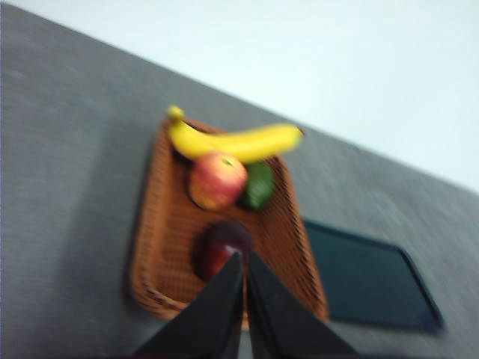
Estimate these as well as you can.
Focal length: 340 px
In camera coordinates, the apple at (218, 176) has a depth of 15.8 in.
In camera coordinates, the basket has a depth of 13.4 in.
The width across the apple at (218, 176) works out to 2.6 in.
